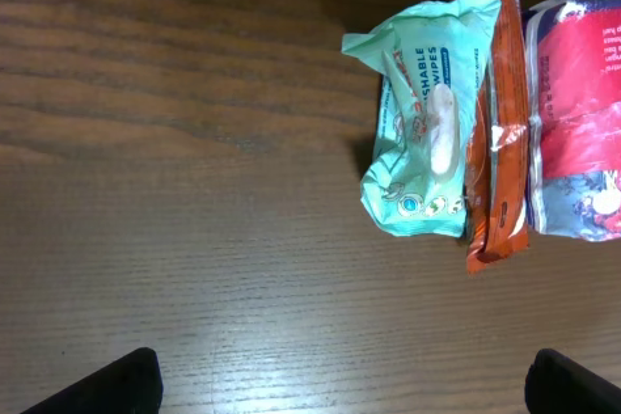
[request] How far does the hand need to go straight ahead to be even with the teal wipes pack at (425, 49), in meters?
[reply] Close to 0.135 meters.
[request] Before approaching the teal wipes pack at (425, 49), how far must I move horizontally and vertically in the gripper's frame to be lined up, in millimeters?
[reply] It's 38 millimeters right and 58 millimeters up in the gripper's frame.
